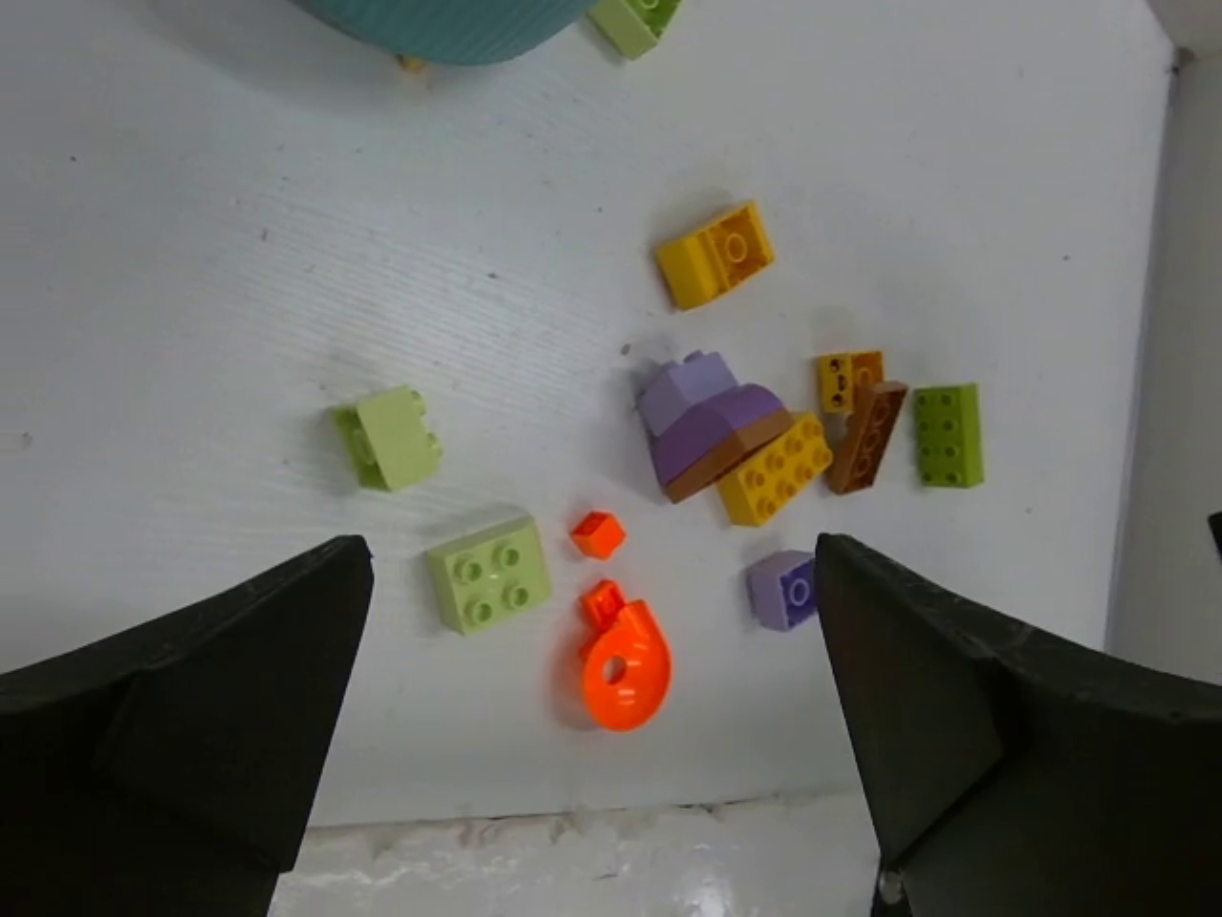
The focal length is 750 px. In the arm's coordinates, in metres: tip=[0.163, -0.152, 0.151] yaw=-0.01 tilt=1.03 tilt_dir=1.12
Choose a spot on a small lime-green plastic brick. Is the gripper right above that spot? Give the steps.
Small lime-green plastic brick: pixel (489, 574)
Where the gripper would land: (360, 515)
Error right in the image ≈ 0.043 m
Error up in the image ≈ -0.023 m
Image right, in the arm's axes = (cos(yaw), sin(yaw)) = (cos(-0.01), sin(-0.01)) = (1.000, -0.010)
Image up, in the arm's axes = (-sin(yaw), cos(yaw)) = (0.010, 1.000)
Move = error right * image right + error up * image up = 0.043 * (1.000, -0.010) + (-0.023) * (0.010, 1.000) = (0.043, -0.023) m
Goal = tip + move = (0.163, -0.152) + (0.043, -0.023) = (0.206, -0.175) m
Length of the move = sqrt(0.043^2 + (-0.023)^2) = 0.049 m
Lined up (within 0.02 m)? 0.049 >= 0.02, so no
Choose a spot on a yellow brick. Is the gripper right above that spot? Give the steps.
Yellow brick: pixel (770, 478)
Where the gripper would land: (360, 515)
Error right in the image ≈ 0.195 m
Error up in the image ≈ 0.011 m
Image right, in the arm's axes = (cos(yaw), sin(yaw)) = (cos(-0.01), sin(-0.01)) = (1.000, -0.010)
Image up, in the arm's axes = (-sin(yaw), cos(yaw)) = (0.010, 1.000)
Move = error right * image right + error up * image up = 0.195 * (1.000, -0.010) + 0.011 * (0.010, 1.000) = (0.195, 0.009) m
Goal = tip + move = (0.163, -0.152) + (0.195, 0.009) = (0.358, -0.143) m
Length of the move = sqrt(0.195^2 + 0.009^2) = 0.195 m
Lined up (within 0.02 m)? 0.195 >= 0.02, so no
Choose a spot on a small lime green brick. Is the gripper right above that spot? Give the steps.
Small lime green brick: pixel (396, 453)
Where the gripper would land: (360, 515)
Error right in the image ≈ 0.003 m
Error up in the image ≈ 0.022 m
Image right, in the arm's axes = (cos(yaw), sin(yaw)) = (cos(-0.01), sin(-0.01)) = (1.000, -0.010)
Image up, in the arm's axes = (-sin(yaw), cos(yaw)) = (0.010, 1.000)
Move = error right * image right + error up * image up = 0.003 * (1.000, -0.010) + 0.022 * (0.010, 1.000) = (0.003, 0.022) m
Goal = tip + move = (0.163, -0.152) + (0.003, 0.022) = (0.166, -0.130) m
Length of the move = sqrt(0.003^2 + 0.022^2) = 0.022 m
Lined up (within 0.02 m)? 0.022 >= 0.02, so no
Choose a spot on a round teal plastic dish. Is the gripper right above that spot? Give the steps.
Round teal plastic dish: pixel (430, 29)
Where the gripper would land: (360, 515)
Error right in the image ≈ 0.008 m
Error up in the image ≈ 0.158 m
Image right, in the arm's axes = (cos(yaw), sin(yaw)) = (cos(-0.01), sin(-0.01)) = (1.000, -0.010)
Image up, in the arm's axes = (-sin(yaw), cos(yaw)) = (0.010, 1.000)
Move = error right * image right + error up * image up = 0.008 * (1.000, -0.010) + 0.158 * (0.010, 1.000) = (0.010, 0.158) m
Goal = tip + move = (0.163, -0.152) + (0.010, 0.158) = (0.173, 0.006) m
Length of the move = sqrt(0.010^2 + 0.158^2) = 0.158 m
Lined up (within 0.02 m)? 0.158 >= 0.02, so no
